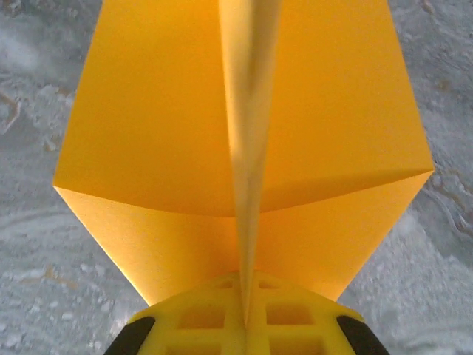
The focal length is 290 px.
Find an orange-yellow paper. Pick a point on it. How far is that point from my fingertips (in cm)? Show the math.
Where the fingertips would meet: at (244, 287), depth ~ 9.3 cm
Orange-yellow paper: at (173, 160), depth ~ 6.6 cm
Ahead = object depth - fingertip depth = 6.6 - 9.3 = -2.7 cm
Right of the fingertips ~ -1.6 cm
Down from the fingertips ~ -3.9 cm
Total distance = sqrt(ahead**2 + right**2 + down**2) = sqrt((-2.7)**2 + (-1.6)**2 + (-3.9)**2) = 5.0 cm
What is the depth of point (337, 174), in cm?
6.6
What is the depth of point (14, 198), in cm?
11.1
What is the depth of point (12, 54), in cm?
10.4
